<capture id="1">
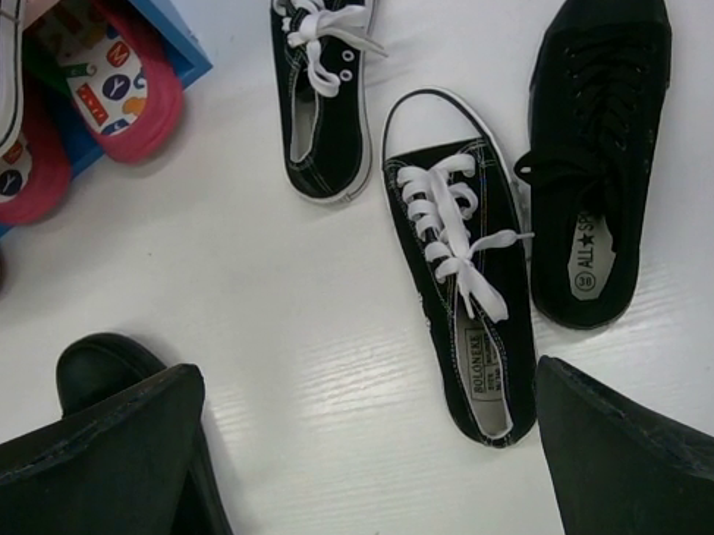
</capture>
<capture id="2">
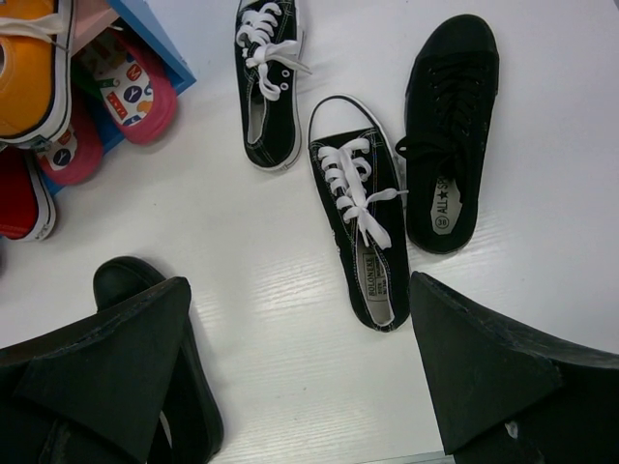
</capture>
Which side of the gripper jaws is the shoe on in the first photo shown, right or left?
right

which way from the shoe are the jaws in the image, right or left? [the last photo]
left

